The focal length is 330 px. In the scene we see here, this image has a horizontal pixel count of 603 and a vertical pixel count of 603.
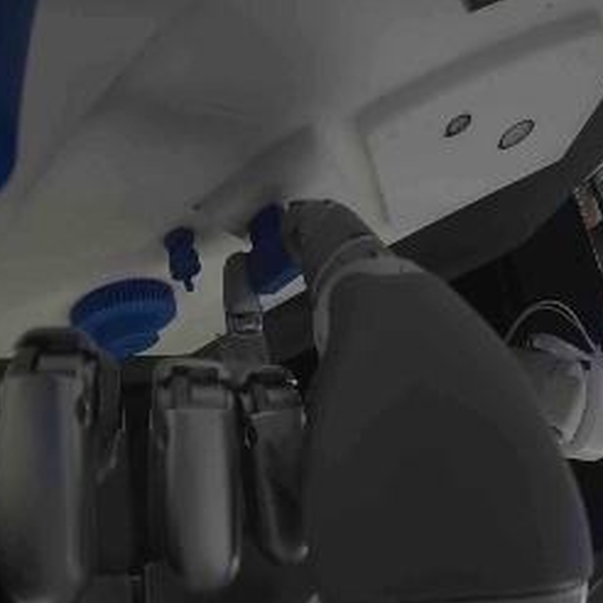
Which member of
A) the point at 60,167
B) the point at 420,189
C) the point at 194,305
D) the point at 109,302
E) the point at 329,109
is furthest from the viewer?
the point at 194,305

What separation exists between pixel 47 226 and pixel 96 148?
0.121ft

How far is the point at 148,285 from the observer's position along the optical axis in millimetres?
160

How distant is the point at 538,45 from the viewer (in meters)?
0.095

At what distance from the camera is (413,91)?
4.30 inches

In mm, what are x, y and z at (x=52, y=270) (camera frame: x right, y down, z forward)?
(-106, -12, 117)

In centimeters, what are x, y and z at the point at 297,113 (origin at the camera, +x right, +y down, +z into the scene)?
(-0.1, -5.1, 10.5)

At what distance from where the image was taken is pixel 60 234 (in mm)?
102

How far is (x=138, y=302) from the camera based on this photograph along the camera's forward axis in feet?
0.506

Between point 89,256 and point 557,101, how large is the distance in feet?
0.760

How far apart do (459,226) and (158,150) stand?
291 millimetres

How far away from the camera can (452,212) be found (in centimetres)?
24.3

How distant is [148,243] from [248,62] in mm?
83

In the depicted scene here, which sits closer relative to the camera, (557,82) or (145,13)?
(145,13)

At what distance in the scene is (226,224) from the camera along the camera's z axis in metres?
0.136

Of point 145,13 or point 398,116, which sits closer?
point 145,13

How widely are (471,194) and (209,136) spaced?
197mm

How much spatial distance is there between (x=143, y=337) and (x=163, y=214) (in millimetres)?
71

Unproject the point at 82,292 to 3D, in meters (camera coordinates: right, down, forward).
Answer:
(-0.108, -0.005, 0.142)

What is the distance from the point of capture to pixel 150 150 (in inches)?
3.65

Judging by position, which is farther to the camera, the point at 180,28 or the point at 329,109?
the point at 329,109

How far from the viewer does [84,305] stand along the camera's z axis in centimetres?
14.5

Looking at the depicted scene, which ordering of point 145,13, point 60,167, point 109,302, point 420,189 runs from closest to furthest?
point 145,13 < point 60,167 < point 109,302 < point 420,189
